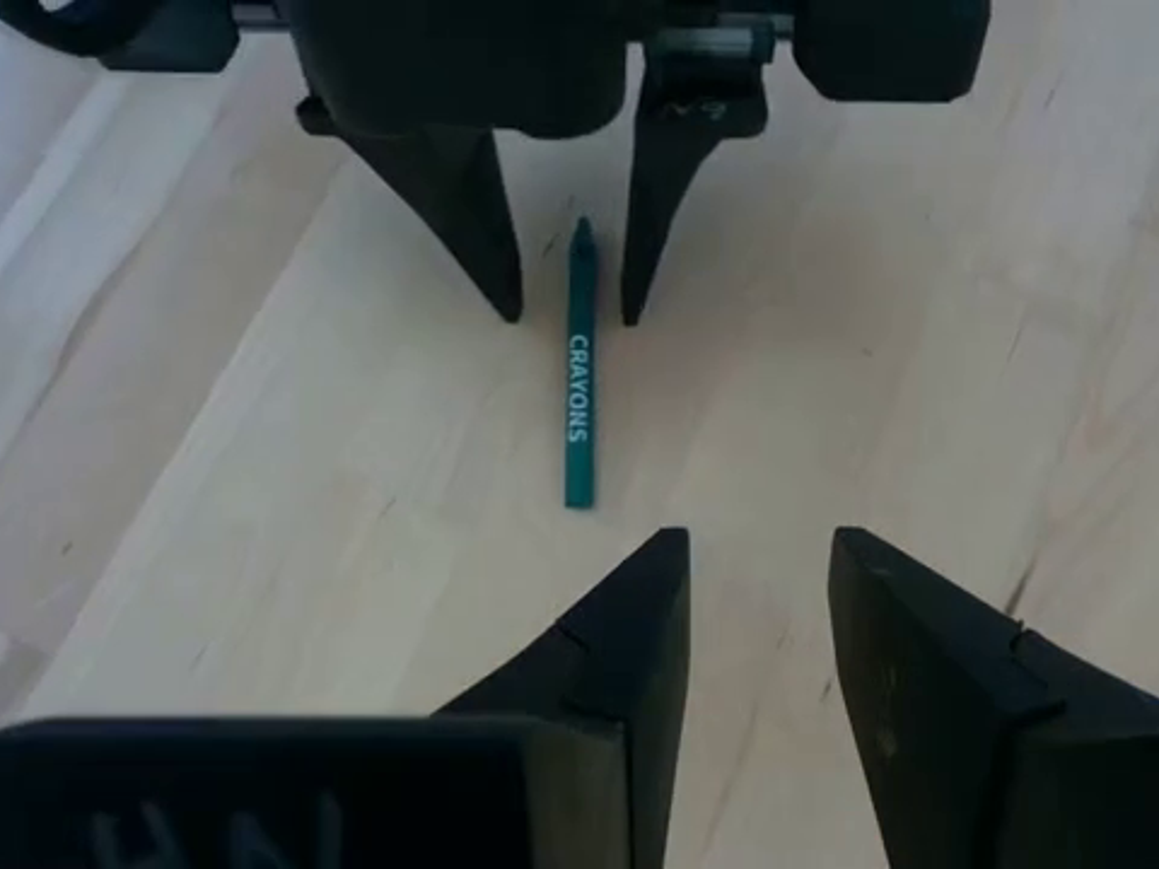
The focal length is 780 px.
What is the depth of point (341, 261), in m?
0.246
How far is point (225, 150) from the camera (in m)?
0.257
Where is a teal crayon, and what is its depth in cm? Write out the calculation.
Location: (580, 252)
Endpoints: (579, 508), (583, 218)
Apparent span = √((583 - 579)² + (508 - 218)²) = 290 px
Real span ≈ 9.1 cm
Depth = focal length · real span / apparent span = 780 · 9.1 / 290 = 24.5 cm
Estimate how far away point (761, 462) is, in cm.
22.7
